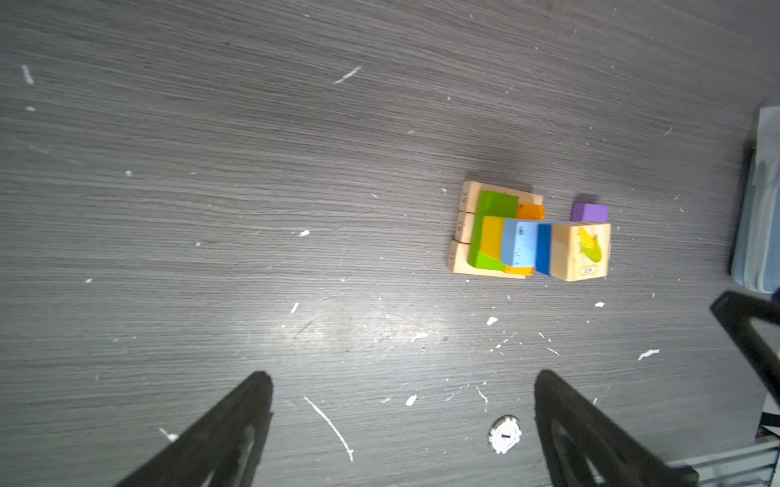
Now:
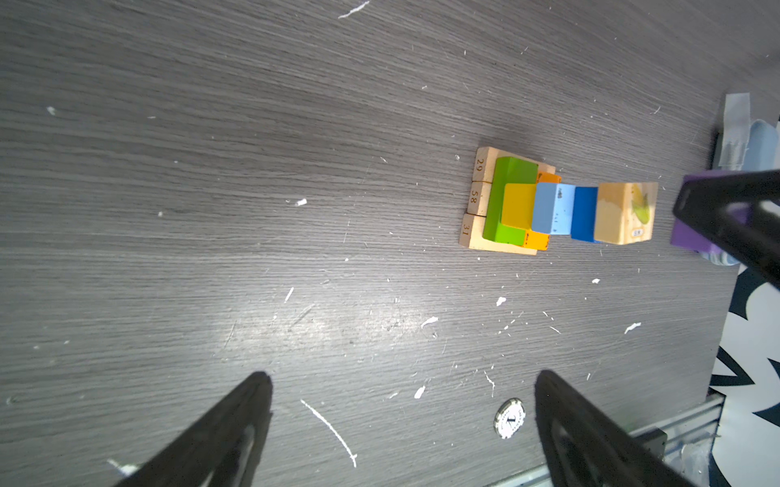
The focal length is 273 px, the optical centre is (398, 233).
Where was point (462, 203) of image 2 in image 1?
[449, 231]
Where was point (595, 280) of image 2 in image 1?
[599, 304]
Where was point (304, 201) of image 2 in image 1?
[306, 232]
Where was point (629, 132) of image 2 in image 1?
[633, 155]
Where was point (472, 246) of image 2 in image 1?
[457, 270]
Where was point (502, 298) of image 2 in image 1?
[493, 318]
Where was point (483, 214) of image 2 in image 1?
[467, 242]
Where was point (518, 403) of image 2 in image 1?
[513, 420]
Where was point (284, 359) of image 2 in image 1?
[290, 361]
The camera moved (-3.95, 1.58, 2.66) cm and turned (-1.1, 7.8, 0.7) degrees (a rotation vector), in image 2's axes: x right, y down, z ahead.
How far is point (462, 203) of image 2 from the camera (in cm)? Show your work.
Same point in image 1: (449, 231)
Lens distortion: small
Corrected for the turn = (449, 231) rotated by (1.1, -7.8, -0.7) degrees = (411, 225)
Disparity in x = 411 - 462 = -51 px
Pixels from centre = 411 - 398 = 13 px
Depth = (focal length * move right - pixels from centre * move ahead) / disparity = (273 * (-3.95) - 13 * 2.66) / (-51) = (-1078.35 - 34.58) / (-51) = -1112.93 / (-51) = 21.8 cm
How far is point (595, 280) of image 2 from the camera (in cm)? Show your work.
Same point in image 1: (599, 304)
Lens distortion: small
Corrected for the turn = (599, 304) rotated by (1.1, -7.8, -0.7) degrees = (547, 291)
Disparity in x = 547 - 595 = -48 px
Pixels from centre = 547 - 398 = 149 px
Depth = (focal length * move right - pixels from centre * move ahead) / disparity = (273 * (-3.95) - 149 * 2.66) / (-48) = (-1078.35 - 396.34) / (-48) = -1474.69 / (-48) = 30.7 cm
